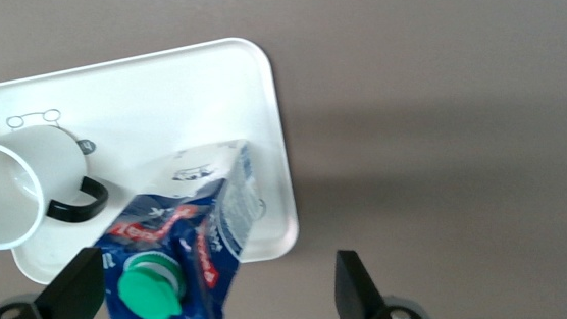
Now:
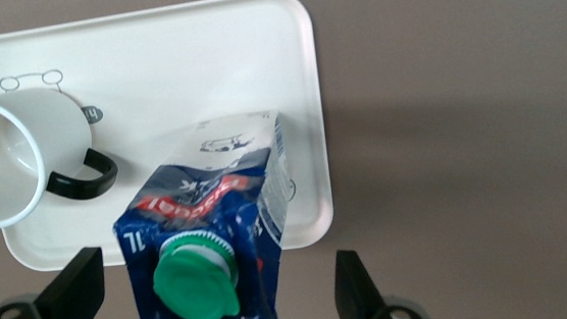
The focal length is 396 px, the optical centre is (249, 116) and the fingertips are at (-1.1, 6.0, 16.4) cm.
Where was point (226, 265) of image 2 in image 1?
[173, 278]
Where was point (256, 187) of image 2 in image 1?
[201, 215]
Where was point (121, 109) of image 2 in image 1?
[112, 141]
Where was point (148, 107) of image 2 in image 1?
[134, 139]
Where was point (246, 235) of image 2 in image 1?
[188, 254]
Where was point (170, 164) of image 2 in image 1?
[145, 193]
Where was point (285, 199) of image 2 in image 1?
[250, 217]
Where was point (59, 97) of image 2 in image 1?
[57, 134]
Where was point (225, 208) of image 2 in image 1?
[174, 233]
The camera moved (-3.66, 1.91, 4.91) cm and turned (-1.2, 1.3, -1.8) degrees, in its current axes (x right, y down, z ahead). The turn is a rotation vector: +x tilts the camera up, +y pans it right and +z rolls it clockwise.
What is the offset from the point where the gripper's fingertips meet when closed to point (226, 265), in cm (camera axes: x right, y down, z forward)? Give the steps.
Match in image 1: (173, 278)
Lens distortion: small
With the camera's turn undone = (173, 278) rotated by (1.2, -1.3, 1.8) degrees = (159, 267)
Shift in x = 159 - 226 = -67 px
Pixels from centre = 159 - 249 = -90 px
Depth = (focal length * move right - pixels from centre * move ahead) / shift = (396 * (-3.66) - (-90) * 4.91) / (-67) = (-1449.36 - (-441.9)) / (-67) = -1007.46 / (-67) = 15.0 cm
Right of the camera = (x - centre x) * depth / focal length = (226 - 249) * 15.0 / 396 = -0.9 cm
Down from the camera = (y - centre y) * depth / focal length = (265 - 116) * 15.0 / 396 = 5.6 cm
Offset = (right, down, depth) - fingertips = (-0.9, 5.6, 15.0) - (-1.1, 6.0, 16.4) = (0.2, -0.4, -1.4) cm
Is that point where the fingertips would close? yes
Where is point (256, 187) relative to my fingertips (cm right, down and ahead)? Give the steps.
Match in image 1: (201, 215)
Lens distortion: small
With the camera's turn undone = (201, 215) rotated by (1.2, -1.3, 1.8) degrees = (189, 205)
Shift in x = 189 - 256 = -67 px
Pixels from centre = 189 - 249 = -60 px
Depth = (focal length * move right - pixels from centre * move ahead) / shift = (396 * (-3.66) - (-60) * 4.91) / (-67) = (-1449.36 - (-294.6)) / (-67) = -1154.76 / (-67) = 17.2 cm
Right of the camera = (x - centre x) * depth / focal length = (256 - 249) * 17.2 / 396 = 0.3 cm
Down from the camera = (y - centre y) * depth / focal length = (187 - 116) * 17.2 / 396 = 3.1 cm
Offset = (right, down, depth) - fingertips = (0.3, 3.1, 17.2) - (-1.1, 6.0, 16.4) = (1.4, -2.9, 0.8) cm
Is that point where the fingertips would close? no
